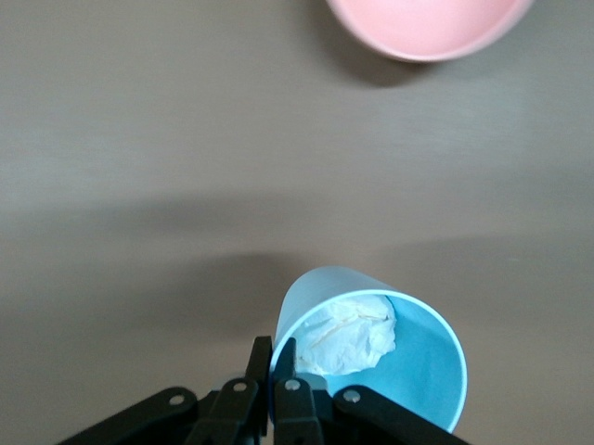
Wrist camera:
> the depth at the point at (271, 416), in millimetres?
Roughly 121mm from the viewpoint.
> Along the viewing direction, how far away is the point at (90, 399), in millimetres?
Around 328mm.
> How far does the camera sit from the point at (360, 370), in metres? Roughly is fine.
0.18m from the camera.
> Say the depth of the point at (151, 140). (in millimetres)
289mm from the camera.
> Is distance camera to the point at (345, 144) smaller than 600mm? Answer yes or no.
yes
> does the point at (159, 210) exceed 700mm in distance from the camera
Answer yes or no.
no
